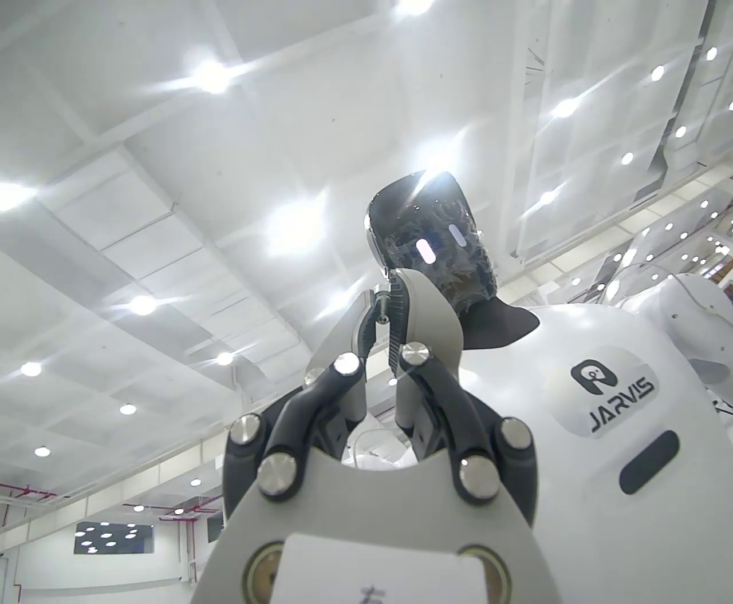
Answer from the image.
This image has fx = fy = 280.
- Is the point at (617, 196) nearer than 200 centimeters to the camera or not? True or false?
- false
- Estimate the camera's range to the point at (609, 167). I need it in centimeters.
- around 434.2 centimeters
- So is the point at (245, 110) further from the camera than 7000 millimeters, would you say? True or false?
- false
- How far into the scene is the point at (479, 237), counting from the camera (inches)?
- around 15.1 inches
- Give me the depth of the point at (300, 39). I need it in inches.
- around 109.9 inches
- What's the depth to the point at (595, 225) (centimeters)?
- around 508.6 centimeters
